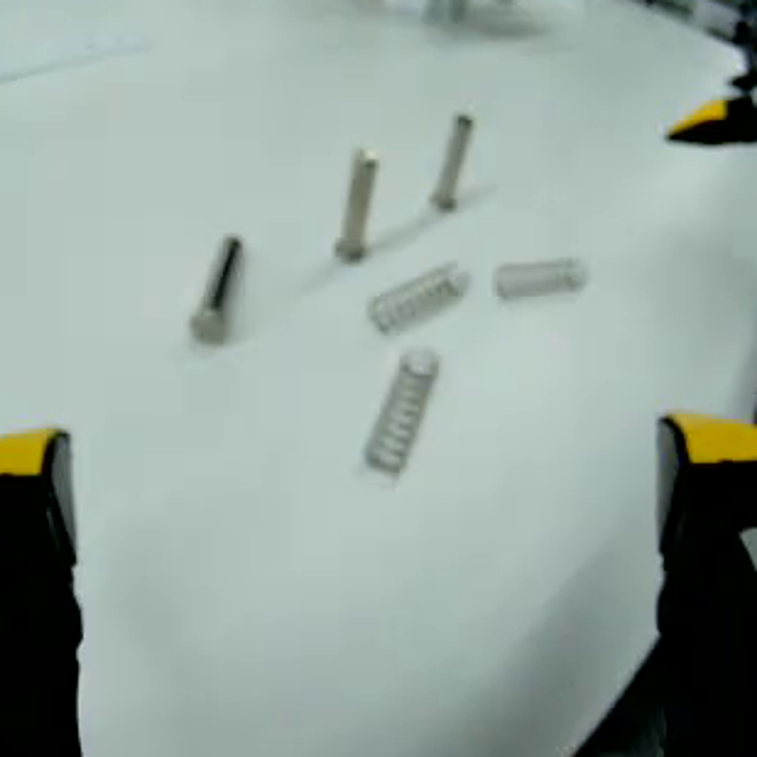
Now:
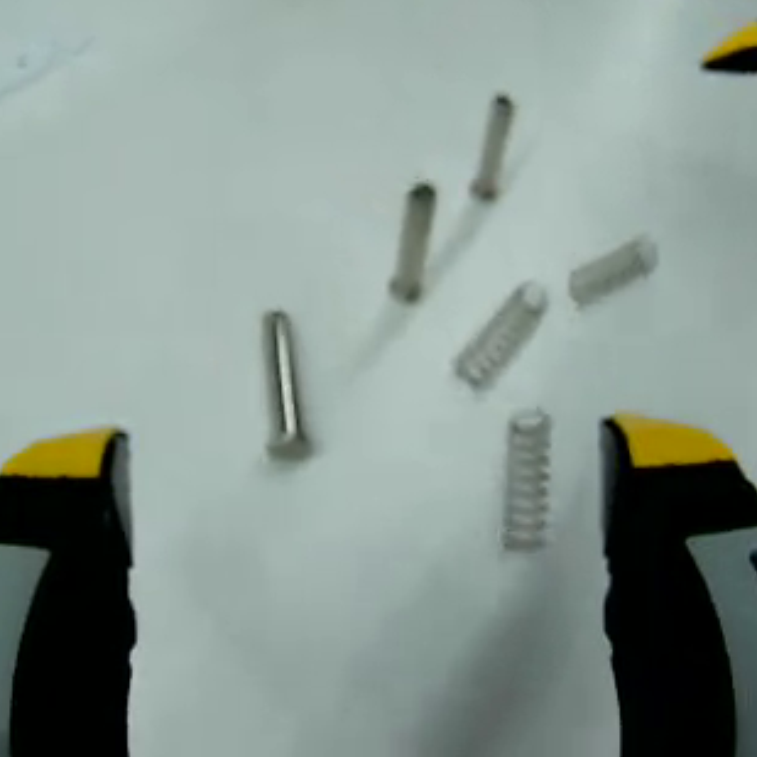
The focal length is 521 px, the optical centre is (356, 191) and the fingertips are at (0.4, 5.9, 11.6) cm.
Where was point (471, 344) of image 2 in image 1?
[386, 293]
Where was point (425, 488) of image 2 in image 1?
[314, 393]
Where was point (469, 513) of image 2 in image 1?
[348, 426]
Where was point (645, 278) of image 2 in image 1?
[573, 292]
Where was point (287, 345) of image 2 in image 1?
[233, 259]
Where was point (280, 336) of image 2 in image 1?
[230, 254]
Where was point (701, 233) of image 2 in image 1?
[644, 274]
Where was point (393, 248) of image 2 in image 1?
[341, 215]
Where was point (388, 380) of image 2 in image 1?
[311, 309]
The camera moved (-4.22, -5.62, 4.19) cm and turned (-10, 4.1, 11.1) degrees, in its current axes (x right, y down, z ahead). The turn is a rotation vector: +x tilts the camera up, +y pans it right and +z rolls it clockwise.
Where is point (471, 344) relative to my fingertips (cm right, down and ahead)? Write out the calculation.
Match in image 1: (386, 293)
Lens distortion: small
Without the rotation = (386, 293) rotated by (10, -4.1, -11.1) degrees = (359, 197)
Parallax in y = 197 − 344 = -147 px
Pixels from centre = 197 − 191 = 6 px
Depth = (focal length × move down − pixels from centre × move ahead) / parallax = (521 × (-5.62) − 6 × 4.19) / (-147) = (-2928.02 − 25.14) / (-147) = -2953.16 / (-147) = 20.1 cm
Right of the camera ≈ 4.7 cm
Down from the camera ≈ 6.2 cm
From the fingertips = (right, down, depth) − fingertips = (4.7, 6.2, 20.1) − (0.4, 5.9, 11.6) = (4.3, 0.3, 8.5) cm
Between the fingers? no
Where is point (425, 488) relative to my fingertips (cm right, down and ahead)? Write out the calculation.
Match in image 1: (314, 393)
Lens distortion: too large to triangulate
Estimated depth ≈ 16.0 cm
Right of the camera ≈ 2.4 cm
Down from the camera ≈ 10.4 cm
From the fingertips = (right, down, depth) − fingertips = (2.4, 10.4, 16.0) − (0.4, 5.9, 11.6) = (2.0, 4.5, 4.4) cm
Between the fingers? no
